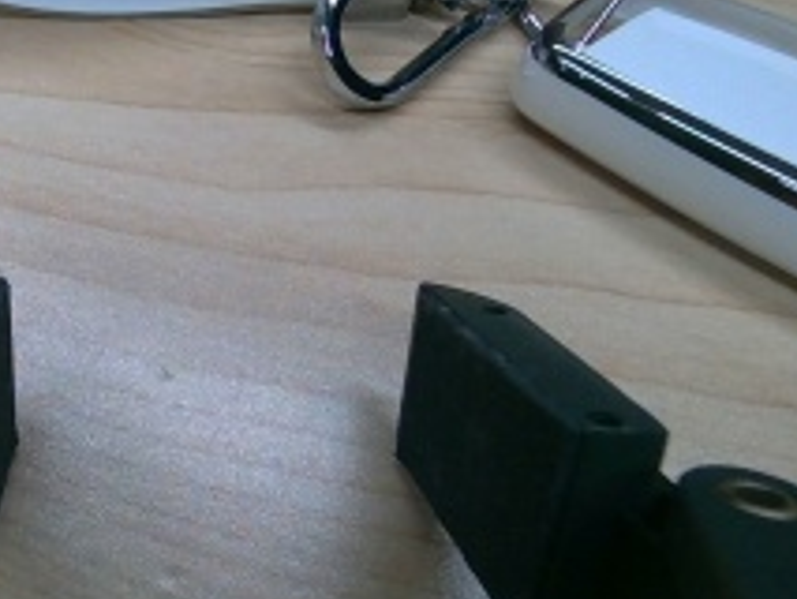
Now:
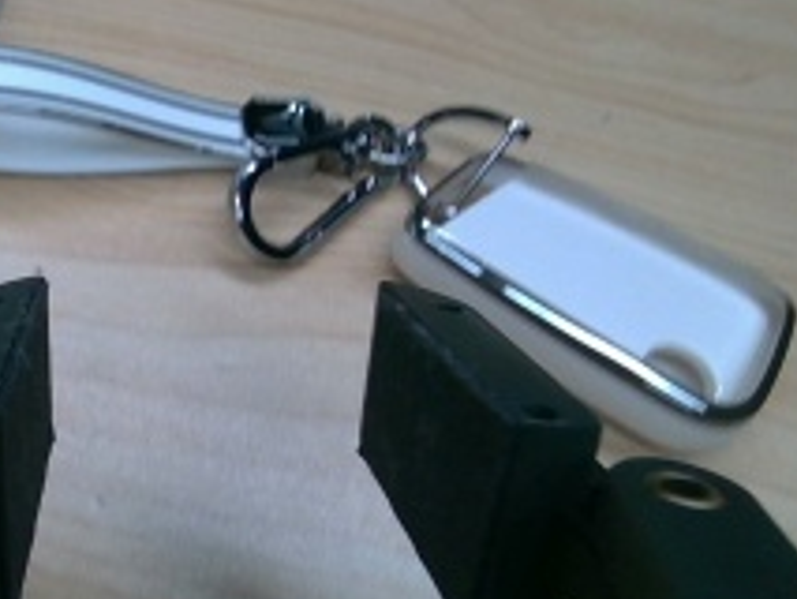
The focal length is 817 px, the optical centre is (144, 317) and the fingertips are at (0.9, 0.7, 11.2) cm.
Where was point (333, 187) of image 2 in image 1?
[432, 28]
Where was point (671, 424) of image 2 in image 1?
out of view
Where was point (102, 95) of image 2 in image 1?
out of view
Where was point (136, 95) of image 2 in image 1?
out of view
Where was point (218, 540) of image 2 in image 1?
[312, 419]
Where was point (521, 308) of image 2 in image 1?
[684, 135]
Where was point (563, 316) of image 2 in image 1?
[741, 147]
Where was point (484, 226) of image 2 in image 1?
[627, 54]
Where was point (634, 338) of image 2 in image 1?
out of view
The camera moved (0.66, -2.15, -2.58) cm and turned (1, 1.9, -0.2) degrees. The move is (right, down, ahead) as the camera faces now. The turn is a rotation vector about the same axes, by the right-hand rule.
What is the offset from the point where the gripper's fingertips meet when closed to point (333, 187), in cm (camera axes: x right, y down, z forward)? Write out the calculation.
Same point in image 1: (432, 28)
Lens distortion: small
Without the rotation = (432, 28) rotated by (-1, -1.9, 0.2) degrees = (401, 48)
Parallax in y = 48 - 187 = -139 px
Pixels from centre = 48 - 317 = -269 px
Depth = (focal length · move down - pixels from centre · move ahead) / parallax = (817 · (-2.15) - (-269) · (-2.58)) / (-139) = (-1756.55 - 694.02) / (-139) = -2450.57 / (-139) = 17.6 cm
Right of the camera = (x - centre x) · depth / focal length = (333 - 144) · 17.6 / 817 = 4.1 cm
Down from the camera = (y - centre y) · depth / focal length = (187 - 317) · 17.6 / 817 = -2.8 cm
Offset = (right, down, depth) - fingertips = (4.1, -2.8, 17.6) - (0.9, 0.7, 11.2) = (3.2, -3.5, 6.4) cm
Between the fingers? no
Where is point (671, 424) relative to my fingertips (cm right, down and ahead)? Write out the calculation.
Same point in image 1: out of view, so can't triangulate
Depth ≈ 13.7 cm
Right of the camera = (x - centre x) · depth / focal length = (671 - 144) · 13.7 / 817 = 8.8 cm
Down from the camera = (y - centre y) · depth / focal length = (424 - 317) · 13.7 / 817 = 1.8 cm
Offset = (right, down, depth) - fingertips = (8.8, 1.8, 13.7) - (0.9, 0.7, 11.2) = (7.9, 1.1, 2.5) cm
Between the fingers? no
